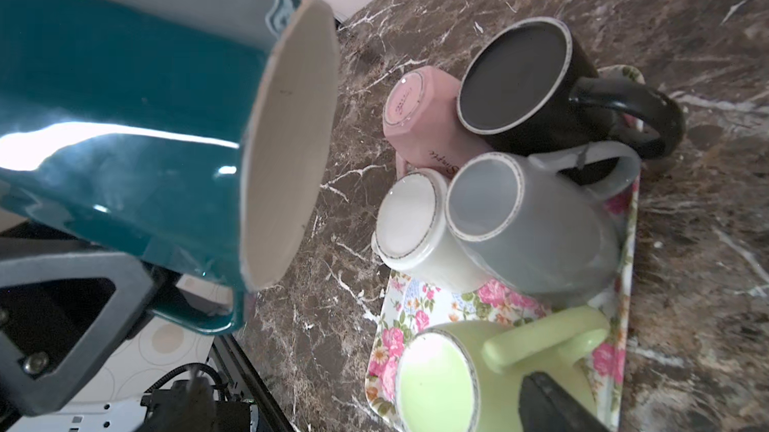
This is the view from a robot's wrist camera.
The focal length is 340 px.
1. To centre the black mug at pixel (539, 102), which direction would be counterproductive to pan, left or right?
Left
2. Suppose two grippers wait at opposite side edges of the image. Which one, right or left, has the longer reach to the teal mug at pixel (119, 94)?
Right
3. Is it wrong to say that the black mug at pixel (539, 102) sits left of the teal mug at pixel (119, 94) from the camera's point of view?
Yes
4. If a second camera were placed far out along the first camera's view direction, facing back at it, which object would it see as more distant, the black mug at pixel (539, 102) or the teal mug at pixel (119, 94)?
The teal mug
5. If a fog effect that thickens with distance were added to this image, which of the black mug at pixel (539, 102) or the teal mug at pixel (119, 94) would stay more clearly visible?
The teal mug
